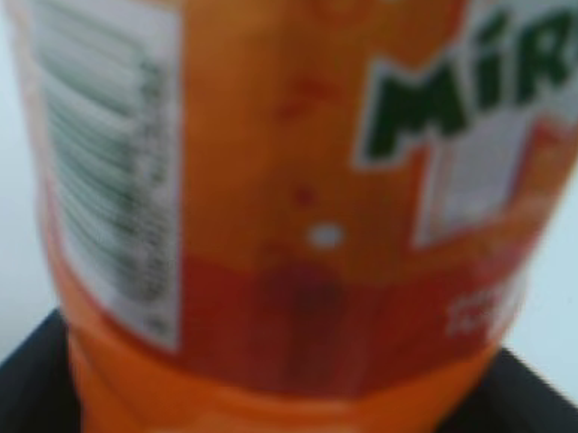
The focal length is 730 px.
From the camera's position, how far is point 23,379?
9.4 cm

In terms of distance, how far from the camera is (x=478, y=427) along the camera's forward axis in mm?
97

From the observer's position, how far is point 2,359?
0.16 m

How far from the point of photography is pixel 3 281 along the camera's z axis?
0.17m

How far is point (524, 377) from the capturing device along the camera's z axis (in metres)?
0.10

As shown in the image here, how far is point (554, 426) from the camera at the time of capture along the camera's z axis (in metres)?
0.09
